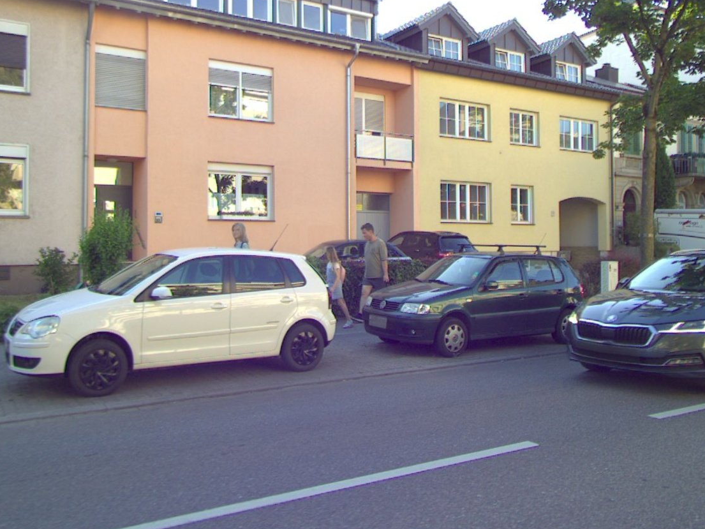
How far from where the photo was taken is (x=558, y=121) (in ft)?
89.7

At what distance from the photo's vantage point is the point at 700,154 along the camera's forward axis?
31.9 meters

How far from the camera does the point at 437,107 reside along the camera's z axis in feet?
77.7

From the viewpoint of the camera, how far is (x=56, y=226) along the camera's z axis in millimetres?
16332

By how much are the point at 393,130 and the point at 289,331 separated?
55.5ft

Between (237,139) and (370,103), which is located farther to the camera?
(370,103)

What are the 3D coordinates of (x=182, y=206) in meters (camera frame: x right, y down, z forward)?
(-5.00, -1.64, 18.10)

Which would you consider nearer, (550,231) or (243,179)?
(243,179)

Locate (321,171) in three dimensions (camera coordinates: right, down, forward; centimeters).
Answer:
(-103, -295, 2065)

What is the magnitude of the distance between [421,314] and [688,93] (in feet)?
24.2

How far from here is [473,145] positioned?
2433 centimetres

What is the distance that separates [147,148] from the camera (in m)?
17.5

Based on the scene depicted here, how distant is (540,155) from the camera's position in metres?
26.4

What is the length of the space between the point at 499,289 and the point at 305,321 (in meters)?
3.16

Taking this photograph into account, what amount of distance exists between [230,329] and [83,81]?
40.0 ft

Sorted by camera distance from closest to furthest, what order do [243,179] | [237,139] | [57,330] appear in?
[57,330], [237,139], [243,179]

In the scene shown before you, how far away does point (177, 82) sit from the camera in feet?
58.6

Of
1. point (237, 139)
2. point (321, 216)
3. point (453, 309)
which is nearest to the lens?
point (453, 309)

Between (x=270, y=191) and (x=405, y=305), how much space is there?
38.3 ft

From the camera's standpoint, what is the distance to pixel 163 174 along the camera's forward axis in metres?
17.8

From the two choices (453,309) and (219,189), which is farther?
(219,189)

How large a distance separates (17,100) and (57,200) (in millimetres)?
2662

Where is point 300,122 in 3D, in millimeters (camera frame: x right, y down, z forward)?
(-1723, -4435, 20175)
